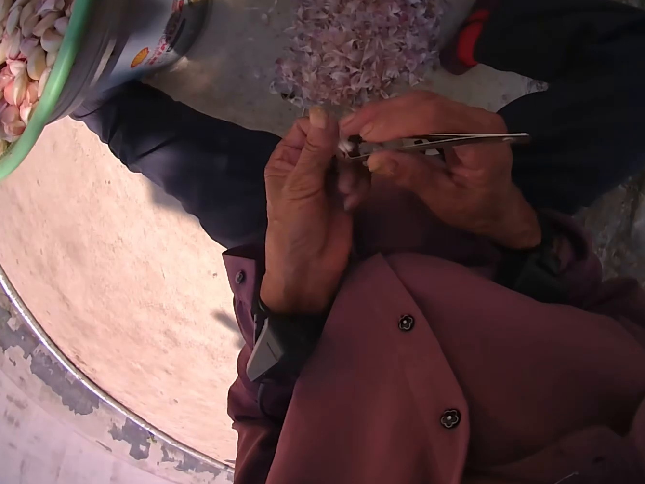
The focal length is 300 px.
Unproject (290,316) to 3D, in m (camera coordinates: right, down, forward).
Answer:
(-0.026, 0.059, 0.227)

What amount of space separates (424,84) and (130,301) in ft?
3.743

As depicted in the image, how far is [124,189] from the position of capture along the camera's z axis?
25.54 inches

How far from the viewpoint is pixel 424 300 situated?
201mm

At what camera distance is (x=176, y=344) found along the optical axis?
1048mm

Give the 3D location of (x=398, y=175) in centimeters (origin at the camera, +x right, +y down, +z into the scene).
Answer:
(4.2, -3.7, 15.9)

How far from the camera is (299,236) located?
0.633 feet

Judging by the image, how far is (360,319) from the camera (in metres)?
0.216

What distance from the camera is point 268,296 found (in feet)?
0.734

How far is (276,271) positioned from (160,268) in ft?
2.522

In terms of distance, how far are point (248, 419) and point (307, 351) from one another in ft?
0.409

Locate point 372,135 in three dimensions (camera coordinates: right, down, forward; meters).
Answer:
(0.027, -0.058, 0.154)

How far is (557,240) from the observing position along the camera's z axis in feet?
0.676

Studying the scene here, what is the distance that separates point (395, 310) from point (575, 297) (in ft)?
0.572

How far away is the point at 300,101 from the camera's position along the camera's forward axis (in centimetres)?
53.6

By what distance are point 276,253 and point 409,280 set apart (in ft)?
0.323

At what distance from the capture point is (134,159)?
368mm
